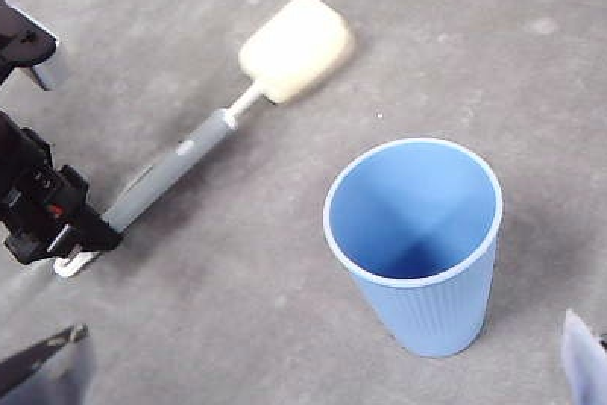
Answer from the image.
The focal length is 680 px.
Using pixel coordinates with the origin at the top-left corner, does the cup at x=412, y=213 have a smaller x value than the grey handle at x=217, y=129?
no
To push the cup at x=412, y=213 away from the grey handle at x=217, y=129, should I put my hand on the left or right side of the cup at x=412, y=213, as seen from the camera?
left
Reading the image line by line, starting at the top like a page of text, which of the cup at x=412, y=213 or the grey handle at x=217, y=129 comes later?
the cup
